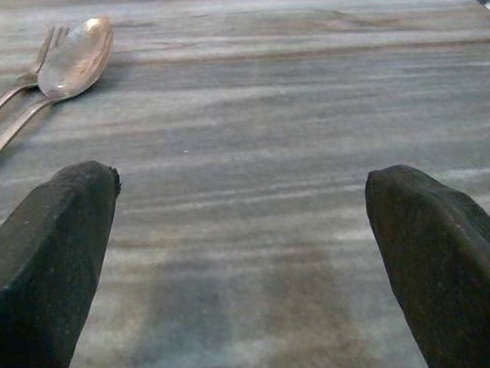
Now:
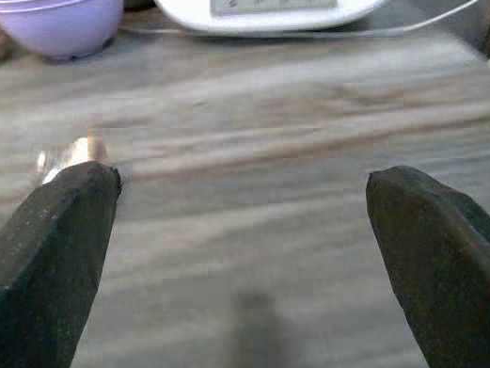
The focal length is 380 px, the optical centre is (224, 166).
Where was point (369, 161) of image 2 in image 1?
[358, 62]
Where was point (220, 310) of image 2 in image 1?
[210, 151]
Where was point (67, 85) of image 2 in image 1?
out of view
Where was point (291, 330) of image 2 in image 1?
[273, 166]
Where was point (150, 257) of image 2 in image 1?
[149, 114]
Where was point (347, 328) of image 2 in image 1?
[324, 166]
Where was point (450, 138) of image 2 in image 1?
[436, 53]
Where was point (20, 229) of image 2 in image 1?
on the gripper
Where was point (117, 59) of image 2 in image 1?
out of view
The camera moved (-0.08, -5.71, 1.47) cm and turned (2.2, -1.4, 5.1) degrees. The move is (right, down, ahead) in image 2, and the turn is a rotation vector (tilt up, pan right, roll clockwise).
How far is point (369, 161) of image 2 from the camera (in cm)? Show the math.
In image 1: (358, 62)
Lens distortion: small
Without the rotation = (358, 62) rotated by (-2.2, 1.4, -5.1) degrees = (358, 65)
Disparity in y = 65 - 161 = -96 px
Pixels from centre = 65 - 166 = -101 px
Depth = (focal length * move down - pixels from centre * move ahead) / disparity = (380 * (-5.71) - (-101) * 1.47) / (-96) = (-2169.8 - (-148.47)) / (-96) = -2021.33 / (-96) = 21.1 cm
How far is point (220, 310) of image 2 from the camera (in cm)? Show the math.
In image 1: (210, 151)
Lens distortion: small
Without the rotation = (210, 151) rotated by (-2.2, 1.4, -5.1) degrees = (219, 166)
Disparity in y = 166 - 310 = -144 px
Pixels from centre = 166 - 166 = 0 px
Depth = (focal length * move down - pixels from centre * move ahead) / disparity = (380 * (-5.71) - 0 * 1.47) / (-144) = (-2169.8 - 0) / (-144) = -2169.8 / (-144) = 15.1 cm
